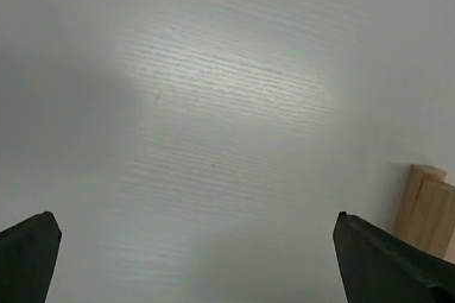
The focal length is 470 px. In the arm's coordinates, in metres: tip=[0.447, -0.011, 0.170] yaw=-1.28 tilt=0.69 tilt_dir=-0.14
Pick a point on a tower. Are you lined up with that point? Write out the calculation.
Tower: pixel (440, 215)
Where the gripper would land if lowered straight down: (121, 135)
Offset right in the image ~ 0.228 m
Offset up in the image ~ -0.071 m
Image right, in the arm's axes = (cos(yaw), sin(yaw)) = (cos(-1.28), sin(-1.28)) = (0.287, -0.958)
Image up, in the arm's axes = (-sin(yaw), cos(yaw)) = (0.958, 0.287)
Move = offset right * image right + offset up * image up = 0.228 * (0.287, -0.958) + (-0.071) * (0.958, 0.287) = (-0.003, -0.239) m
New position = tip + move = (0.447, -0.011) + (-0.003, -0.239) = (0.444, -0.250) m
Distance to move = sqrt((-0.003)**2 + (-0.239)**2) = 0.239 m
Lined up (within 0.02 m)? 0.239 >= 0.02, so no
